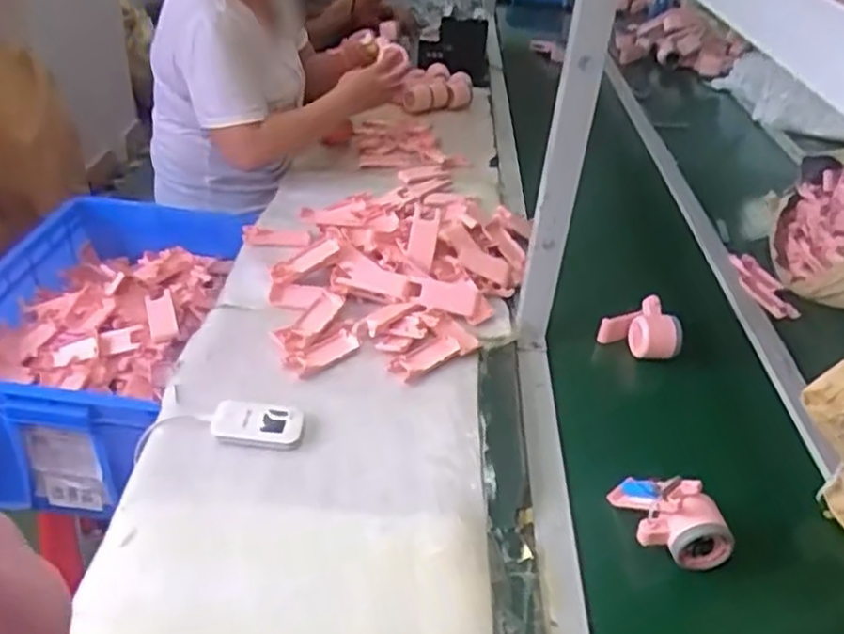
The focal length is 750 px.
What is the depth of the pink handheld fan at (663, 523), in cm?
73.8
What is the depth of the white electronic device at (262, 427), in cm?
81.3
